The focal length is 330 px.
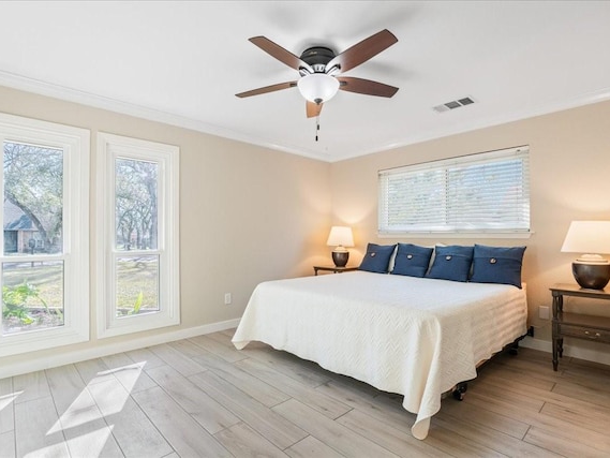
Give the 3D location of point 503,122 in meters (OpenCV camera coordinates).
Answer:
(2.18, -1.16, 3.67)

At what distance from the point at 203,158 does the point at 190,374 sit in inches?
95.2

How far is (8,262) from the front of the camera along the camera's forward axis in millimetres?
2787

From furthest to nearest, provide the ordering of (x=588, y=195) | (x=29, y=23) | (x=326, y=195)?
(x=326, y=195) > (x=588, y=195) > (x=29, y=23)

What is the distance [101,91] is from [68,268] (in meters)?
1.67

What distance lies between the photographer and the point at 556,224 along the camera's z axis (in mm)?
3321

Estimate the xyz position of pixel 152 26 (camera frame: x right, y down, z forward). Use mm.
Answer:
(-972, -1293, 2124)

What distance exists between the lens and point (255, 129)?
165 inches

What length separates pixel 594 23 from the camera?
209 cm

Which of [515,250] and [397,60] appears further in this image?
[515,250]

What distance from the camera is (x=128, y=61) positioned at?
8.36ft

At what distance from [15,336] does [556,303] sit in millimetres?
4651

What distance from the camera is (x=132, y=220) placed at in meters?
3.52

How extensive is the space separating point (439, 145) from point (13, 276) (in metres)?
4.63

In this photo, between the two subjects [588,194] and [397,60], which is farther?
[588,194]

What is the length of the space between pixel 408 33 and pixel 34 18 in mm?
2342

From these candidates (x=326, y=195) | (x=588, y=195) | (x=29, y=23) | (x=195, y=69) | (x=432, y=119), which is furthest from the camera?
(x=326, y=195)

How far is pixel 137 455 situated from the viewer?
176 cm

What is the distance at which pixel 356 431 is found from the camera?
1.98m

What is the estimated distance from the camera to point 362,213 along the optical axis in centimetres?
511

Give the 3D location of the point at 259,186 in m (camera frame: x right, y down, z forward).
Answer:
(-0.62, -0.59, 4.57)

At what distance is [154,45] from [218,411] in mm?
2541

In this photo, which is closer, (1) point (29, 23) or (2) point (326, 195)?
(1) point (29, 23)
